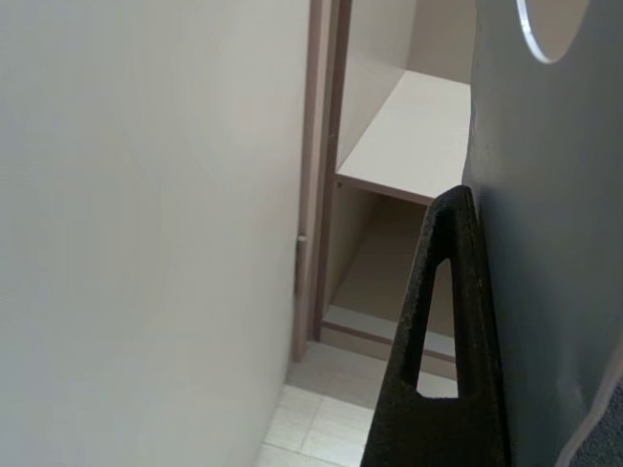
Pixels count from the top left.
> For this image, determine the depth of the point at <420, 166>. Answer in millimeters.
1104 millimeters
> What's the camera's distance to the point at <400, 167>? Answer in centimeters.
109.3 centimeters
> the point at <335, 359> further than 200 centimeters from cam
no
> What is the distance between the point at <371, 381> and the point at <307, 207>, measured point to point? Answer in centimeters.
39.6 centimeters
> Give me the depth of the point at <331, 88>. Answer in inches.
38.2 inches
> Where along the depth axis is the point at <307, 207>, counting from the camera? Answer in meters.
1.014 meters
